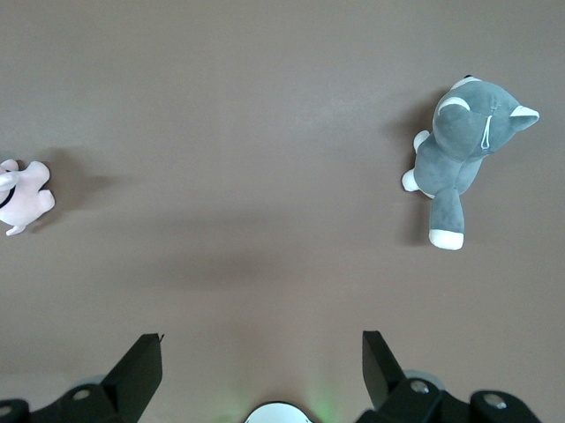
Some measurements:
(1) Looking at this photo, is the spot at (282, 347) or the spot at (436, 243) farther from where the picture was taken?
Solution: the spot at (282, 347)
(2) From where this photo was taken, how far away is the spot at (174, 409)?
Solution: 728 mm
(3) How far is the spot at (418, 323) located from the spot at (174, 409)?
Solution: 546 mm
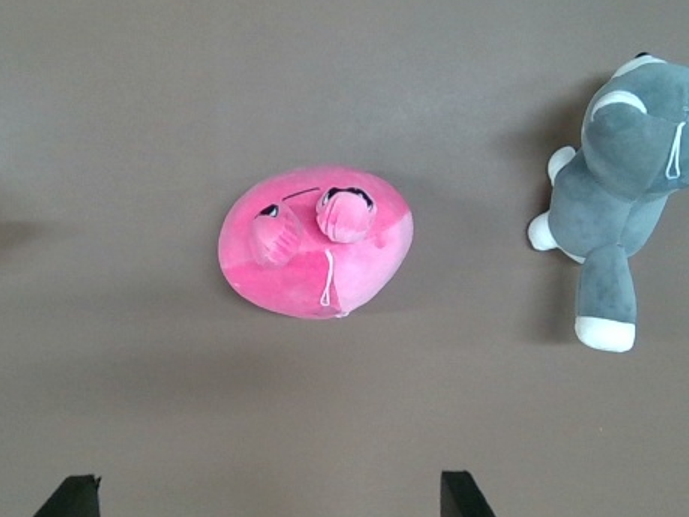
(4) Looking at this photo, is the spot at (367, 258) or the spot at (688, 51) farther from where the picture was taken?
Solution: the spot at (688, 51)
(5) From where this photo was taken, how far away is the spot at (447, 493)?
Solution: 146 mm
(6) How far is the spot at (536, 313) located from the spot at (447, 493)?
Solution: 547 mm
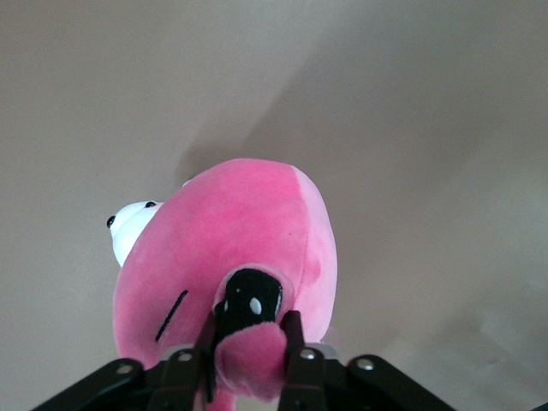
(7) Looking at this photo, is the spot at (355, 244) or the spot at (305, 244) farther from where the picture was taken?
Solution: the spot at (355, 244)
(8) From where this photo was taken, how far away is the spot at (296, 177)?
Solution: 202 mm
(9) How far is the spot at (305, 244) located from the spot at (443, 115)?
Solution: 387 mm
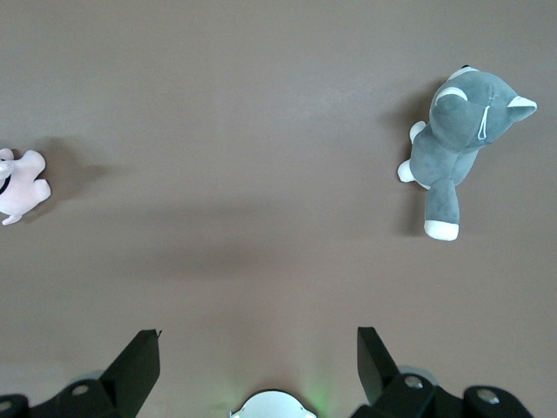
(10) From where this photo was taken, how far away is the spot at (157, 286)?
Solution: 679 mm
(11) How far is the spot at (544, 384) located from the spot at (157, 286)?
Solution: 841 mm
